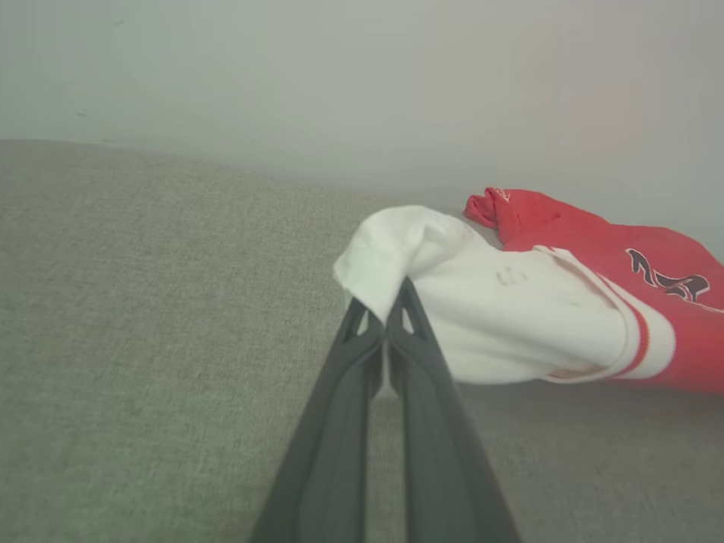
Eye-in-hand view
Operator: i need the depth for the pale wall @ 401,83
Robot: Approximately 0.394 meters.
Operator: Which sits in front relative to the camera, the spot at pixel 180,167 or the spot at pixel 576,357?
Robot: The spot at pixel 576,357.
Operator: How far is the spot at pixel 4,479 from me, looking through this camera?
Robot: Approximately 0.134 meters.
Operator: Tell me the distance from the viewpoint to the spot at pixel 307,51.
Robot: Approximately 0.377 meters.
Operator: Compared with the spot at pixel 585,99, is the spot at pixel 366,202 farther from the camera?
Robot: No.
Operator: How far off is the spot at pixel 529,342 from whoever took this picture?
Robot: Approximately 0.118 meters.
